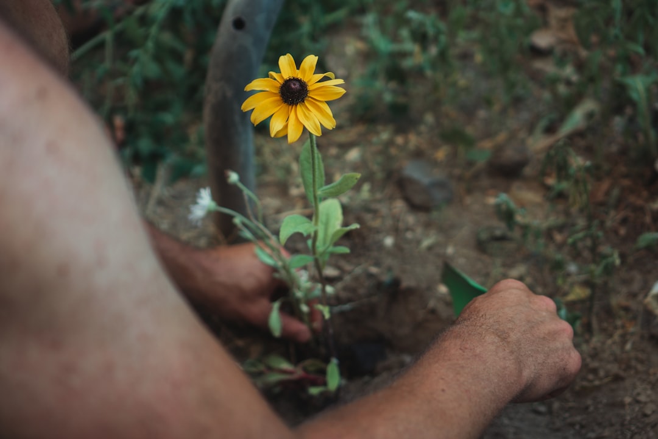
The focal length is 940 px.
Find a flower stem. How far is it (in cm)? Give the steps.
Pixel: (314, 245)
Opposite edges: (309, 134), (330, 355)
Apparent size = sqrt((330 - 309)^2 + (355 - 134)^2) = 222 px
Physical size ≈ 18.6 cm
Depth = focal length * physical size / apparent size = 940 * 18.6 / 222 = 78.8 cm
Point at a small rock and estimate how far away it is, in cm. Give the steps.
Pixel: (424, 185)
Opposite edges: (403, 169), (447, 203)
Apparent size = sqrt((447 - 403)^2 + (203 - 169)^2) = 56 px
Physical size ≈ 6.1 cm
Depth = focal length * physical size / apparent size = 940 * 6.1 / 56 = 102.4 cm
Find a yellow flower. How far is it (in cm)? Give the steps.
Pixel: (294, 98)
Opposite edges: (243, 108), (344, 90)
Apparent size = sqrt((344 - 243)^2 + (108 - 90)^2) = 103 px
Physical size ≈ 7.7 cm
Depth = focal length * physical size / apparent size = 940 * 7.7 / 103 = 70.3 cm
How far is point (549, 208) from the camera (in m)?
1.001
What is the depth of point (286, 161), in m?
1.121
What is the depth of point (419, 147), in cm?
110.2
